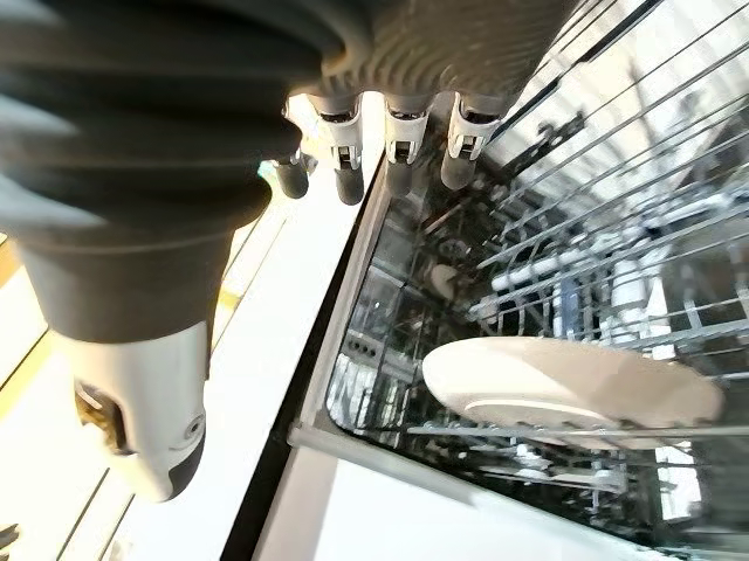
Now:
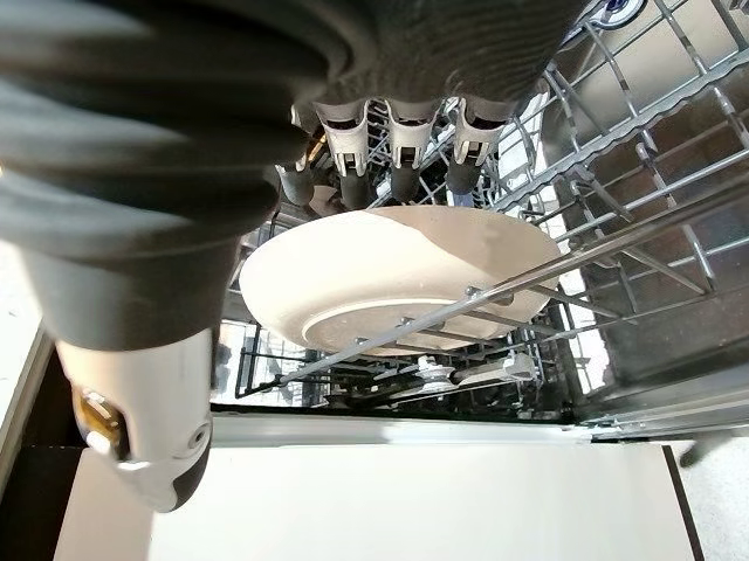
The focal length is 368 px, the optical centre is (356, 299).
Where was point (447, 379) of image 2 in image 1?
[542, 470]
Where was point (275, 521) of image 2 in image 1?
[390, 538]
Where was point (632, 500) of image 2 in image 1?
out of view
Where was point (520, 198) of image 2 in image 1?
[641, 333]
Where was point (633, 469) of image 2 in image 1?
out of view
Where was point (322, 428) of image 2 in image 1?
[420, 475]
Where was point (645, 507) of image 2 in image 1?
out of view
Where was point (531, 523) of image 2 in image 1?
out of view
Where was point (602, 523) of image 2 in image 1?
out of view
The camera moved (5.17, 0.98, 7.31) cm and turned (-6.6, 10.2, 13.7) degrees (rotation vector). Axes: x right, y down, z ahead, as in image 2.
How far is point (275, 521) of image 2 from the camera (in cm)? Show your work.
Match in image 1: (390, 538)
Lens distortion: small
With the camera's turn undone = (390, 538) rotated by (6.6, -10.2, -13.7) degrees = (372, 473)
Disparity in x = 372 - 275 = 97 px
Pixels from centre = 372 - 356 = 16 px
Depth = (focal length × move right - pixels from centre × move ahead) / disparity = (368 × 5.17 - 16 × 7.31) / 97 = (1902.56 - 116.96) / 97 = 1785.6 / 97 = 18.4 cm
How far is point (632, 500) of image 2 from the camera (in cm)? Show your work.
Match in image 1: out of view, so can't triangulate
Depth ≈ 34.3 cm
